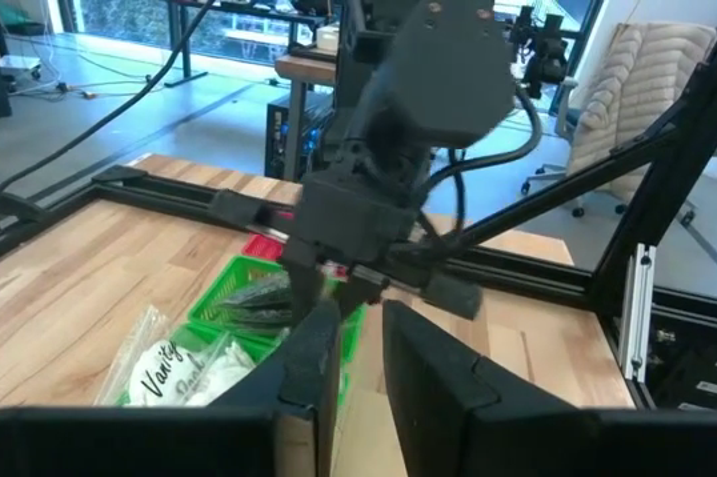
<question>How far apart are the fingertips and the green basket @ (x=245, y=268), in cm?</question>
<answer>37.6 centimetres</answer>
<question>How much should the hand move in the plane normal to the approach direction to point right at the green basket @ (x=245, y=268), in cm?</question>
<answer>10.0 centimetres left; 13.1 centimetres down</answer>
